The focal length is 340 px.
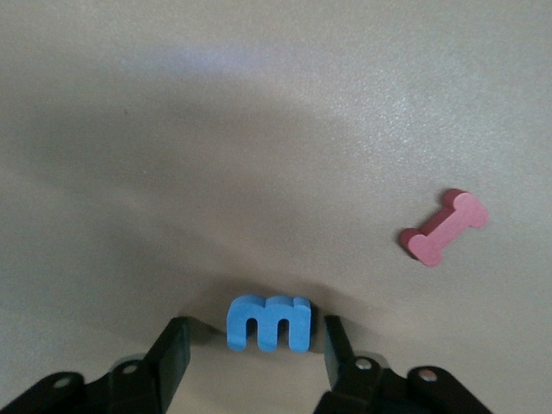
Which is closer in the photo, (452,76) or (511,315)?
(452,76)

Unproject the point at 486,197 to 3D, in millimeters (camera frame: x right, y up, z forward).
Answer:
(85, 4, 135)

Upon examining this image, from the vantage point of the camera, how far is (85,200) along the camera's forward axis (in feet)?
0.450

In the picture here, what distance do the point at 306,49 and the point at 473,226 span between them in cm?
9.4

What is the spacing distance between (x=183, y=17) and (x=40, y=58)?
56 millimetres

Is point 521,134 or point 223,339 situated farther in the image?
point 223,339

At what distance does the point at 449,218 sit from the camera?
0.426 feet

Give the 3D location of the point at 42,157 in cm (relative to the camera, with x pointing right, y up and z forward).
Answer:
(-9.5, 2.0, 13.3)

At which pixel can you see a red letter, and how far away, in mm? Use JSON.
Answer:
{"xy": [442, 228], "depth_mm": 131}

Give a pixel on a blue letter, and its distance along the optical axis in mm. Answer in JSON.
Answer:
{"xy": [268, 323], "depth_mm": 142}

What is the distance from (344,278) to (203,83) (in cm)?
9.8

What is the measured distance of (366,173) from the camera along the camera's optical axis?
0.437ft

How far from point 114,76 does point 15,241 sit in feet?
0.273

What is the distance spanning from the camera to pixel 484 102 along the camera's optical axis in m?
0.126

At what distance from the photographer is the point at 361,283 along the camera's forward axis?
0.145m

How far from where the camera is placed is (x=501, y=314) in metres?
0.148

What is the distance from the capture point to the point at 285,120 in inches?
5.06

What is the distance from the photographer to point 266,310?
0.141m

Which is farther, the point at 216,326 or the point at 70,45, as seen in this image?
the point at 216,326
